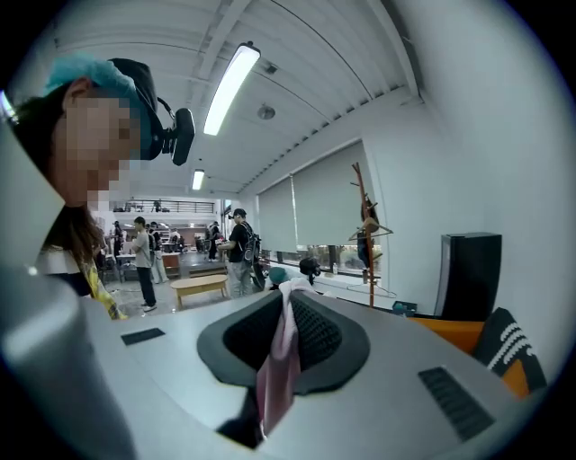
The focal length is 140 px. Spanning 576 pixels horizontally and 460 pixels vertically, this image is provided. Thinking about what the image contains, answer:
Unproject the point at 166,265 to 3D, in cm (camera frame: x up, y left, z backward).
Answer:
(-124.4, 374.4, -329.7)

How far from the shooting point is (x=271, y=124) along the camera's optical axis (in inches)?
75.33

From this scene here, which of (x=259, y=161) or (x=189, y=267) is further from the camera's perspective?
(x=189, y=267)

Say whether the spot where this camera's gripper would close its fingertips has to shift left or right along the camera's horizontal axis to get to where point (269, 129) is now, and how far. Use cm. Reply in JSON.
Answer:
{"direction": "left", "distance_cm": 30.2}

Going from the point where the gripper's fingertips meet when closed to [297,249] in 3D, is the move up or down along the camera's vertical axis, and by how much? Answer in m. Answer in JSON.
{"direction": "down", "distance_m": 0.490}

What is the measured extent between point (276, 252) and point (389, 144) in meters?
3.361

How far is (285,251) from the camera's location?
3.348m

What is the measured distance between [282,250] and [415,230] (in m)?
2.809

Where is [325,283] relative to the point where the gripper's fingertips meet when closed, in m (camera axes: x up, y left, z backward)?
(-0.942, -0.646, -2.075)

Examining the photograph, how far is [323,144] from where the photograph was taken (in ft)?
6.985

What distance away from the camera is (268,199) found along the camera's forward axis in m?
3.876

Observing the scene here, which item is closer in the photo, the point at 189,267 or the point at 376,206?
the point at 376,206

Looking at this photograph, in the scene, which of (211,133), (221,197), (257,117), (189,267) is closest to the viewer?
(211,133)

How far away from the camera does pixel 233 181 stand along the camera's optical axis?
155.43 inches

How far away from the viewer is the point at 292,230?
10.242ft

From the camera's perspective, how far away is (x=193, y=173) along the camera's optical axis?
309.0 cm

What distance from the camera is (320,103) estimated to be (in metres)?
1.530

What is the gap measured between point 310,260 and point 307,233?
1.831ft

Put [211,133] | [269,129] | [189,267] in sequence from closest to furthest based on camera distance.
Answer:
[211,133]
[269,129]
[189,267]

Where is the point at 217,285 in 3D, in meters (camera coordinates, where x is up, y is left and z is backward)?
(-1.042, 1.217, -2.102)

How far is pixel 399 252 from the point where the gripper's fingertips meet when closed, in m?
1.822

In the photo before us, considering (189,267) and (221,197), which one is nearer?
(189,267)

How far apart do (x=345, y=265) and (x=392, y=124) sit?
2.203 m

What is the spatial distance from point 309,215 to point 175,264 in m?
4.284

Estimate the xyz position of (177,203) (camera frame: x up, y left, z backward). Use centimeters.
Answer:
(73.8, 373.8, -389.0)

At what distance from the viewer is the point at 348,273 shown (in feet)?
6.876

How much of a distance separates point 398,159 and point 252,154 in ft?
8.637
